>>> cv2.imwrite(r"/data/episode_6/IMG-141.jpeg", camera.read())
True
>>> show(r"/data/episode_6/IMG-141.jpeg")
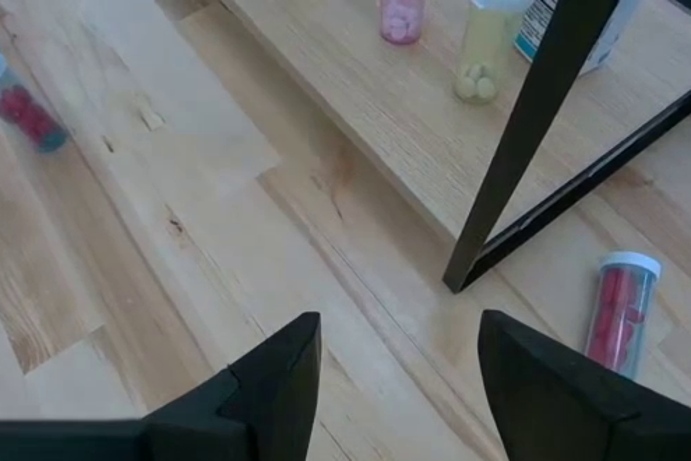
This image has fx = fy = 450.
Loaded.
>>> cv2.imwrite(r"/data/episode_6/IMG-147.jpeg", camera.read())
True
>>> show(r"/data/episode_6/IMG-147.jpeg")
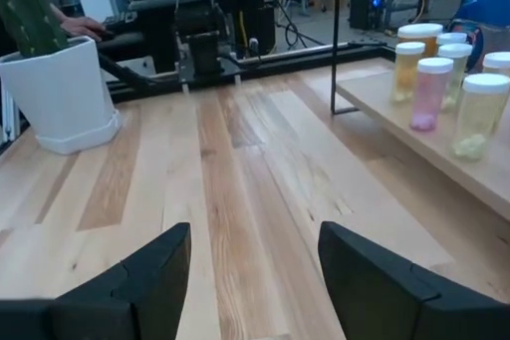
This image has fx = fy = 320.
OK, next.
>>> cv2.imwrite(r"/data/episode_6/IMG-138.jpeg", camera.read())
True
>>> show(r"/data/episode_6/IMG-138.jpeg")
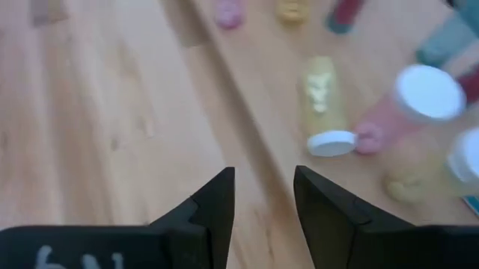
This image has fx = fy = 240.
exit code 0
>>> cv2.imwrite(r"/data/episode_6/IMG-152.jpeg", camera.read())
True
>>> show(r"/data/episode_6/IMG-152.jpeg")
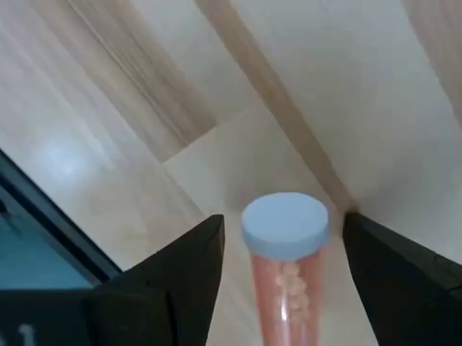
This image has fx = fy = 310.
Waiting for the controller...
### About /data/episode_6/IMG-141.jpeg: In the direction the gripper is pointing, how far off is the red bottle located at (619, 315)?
about 9.8 centimetres

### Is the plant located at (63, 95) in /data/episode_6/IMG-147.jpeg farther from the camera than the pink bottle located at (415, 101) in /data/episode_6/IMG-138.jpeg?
yes

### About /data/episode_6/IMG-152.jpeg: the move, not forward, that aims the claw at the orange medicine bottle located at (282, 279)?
0.3 centimetres to the left and 0.6 centimetres down

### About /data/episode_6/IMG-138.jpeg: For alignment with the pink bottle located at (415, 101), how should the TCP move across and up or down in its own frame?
6.4 centimetres to the right and 3.3 centimetres up

